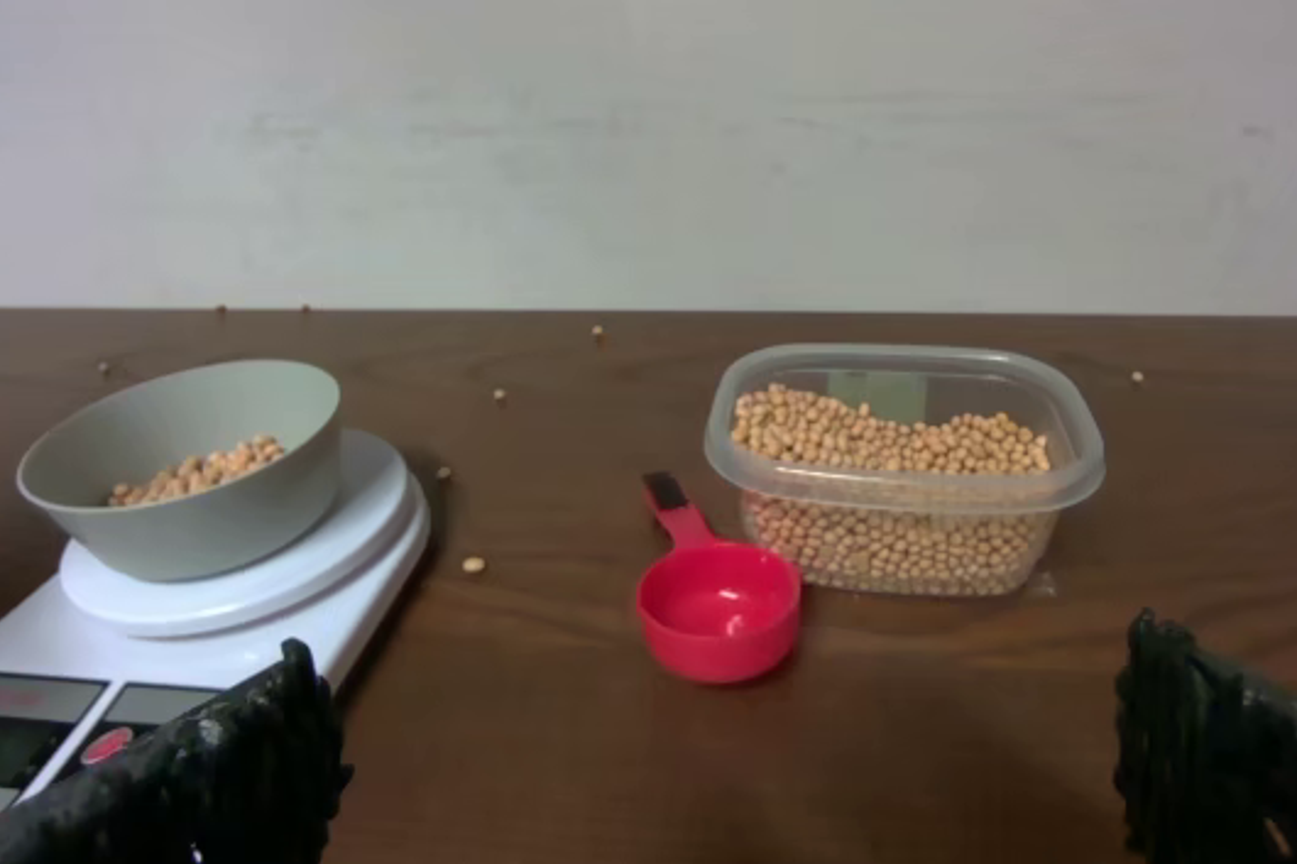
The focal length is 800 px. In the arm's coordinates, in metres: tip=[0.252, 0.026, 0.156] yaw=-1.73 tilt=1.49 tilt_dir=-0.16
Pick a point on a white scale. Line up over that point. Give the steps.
White scale: at (113, 649)
Going straight down, the gripper lands: below the picture
Offset right in the picture: about -0.236 m
Offset up in the picture: about 0.159 m
Picture right, in the arm's axes = (cos(yaw), sin(yaw)) = (cos(-1.73), sin(-1.73)) = (-0.159, -0.987)
Picture up, in the arm's axes = (-sin(yaw), cos(yaw)) = (0.987, -0.159)
Move = offset right * picture right + offset up * picture up = -0.236 * (-0.159, -0.987) + 0.159 * (0.987, -0.159) = (0.194, 0.208) m
New position = tip + move = (0.252, 0.026) + (0.194, 0.208) = (0.446, 0.234) m
Distance to move = sqrt(0.194^2 + 0.208^2) = 0.284 m
Lined up already (within 0.02 m)? 0.284 >= 0.02, so no
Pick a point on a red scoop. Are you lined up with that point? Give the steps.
Red scoop: at (723, 586)
Going straight down, the gripper lands: below the picture
Offset right in the picture: about 0.000 m
Offset up in the picture: about 0.196 m
Picture right, in the arm's axes = (cos(yaw), sin(yaw)) = (cos(-1.73), sin(-1.73)) = (-0.159, -0.987)
Picture up, in the arm's axes = (-sin(yaw), cos(yaw)) = (0.987, -0.159)
Move = offset right * picture right + offset up * picture up = 0.000 * (-0.159, -0.987) + 0.196 * (0.987, -0.159) = (0.193, -0.031) m
New position = tip + move = (0.252, 0.026) + (0.193, -0.031) = (0.445, -0.005) m
Distance to move = sqrt(0.193^2 + (-0.031)^2) = 0.195 m
Lined up (within 0.02 m)? 0.195 >= 0.02, so no
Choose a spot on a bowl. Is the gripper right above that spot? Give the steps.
Bowl: at (194, 412)
Going straight down, the gripper lands: below the picture
Offset right in the picture: about -0.248 m
Offset up in the picture: about 0.265 m
Picture right, in the arm's axes = (cos(yaw), sin(yaw)) = (cos(-1.73), sin(-1.73)) = (-0.159, -0.987)
Picture up, in the arm's axes = (-sin(yaw), cos(yaw)) = (0.987, -0.159)
Move = offset right * picture right + offset up * picture up = -0.248 * (-0.159, -0.987) + 0.265 * (0.987, -0.159) = (0.301, 0.203) m
New position = tip + move = (0.252, 0.026) + (0.301, 0.203) = (0.553, 0.229) m
Distance to move = sqrt(0.301^2 + 0.203^2) = 0.363 m
Lined up (within 0.02 m)? 0.363 >= 0.02, so no
